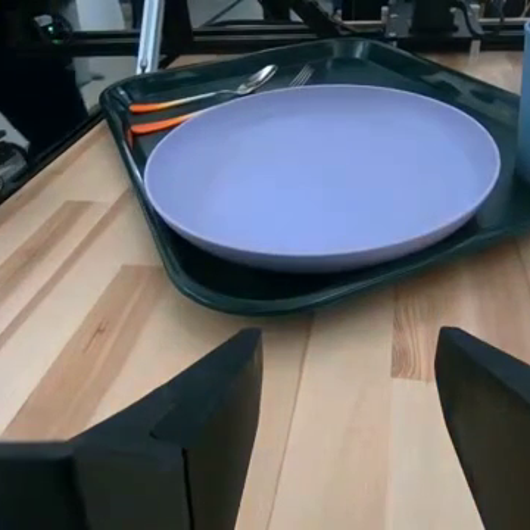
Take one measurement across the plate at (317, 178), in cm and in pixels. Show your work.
True size ≈ 23.8 cm
Edge pixels: (145, 178), (496, 178)
Size in pixels = 496 - 145 = 351 px
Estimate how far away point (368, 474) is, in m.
0.198
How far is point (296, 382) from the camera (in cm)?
23.7
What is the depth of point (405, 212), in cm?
33.4
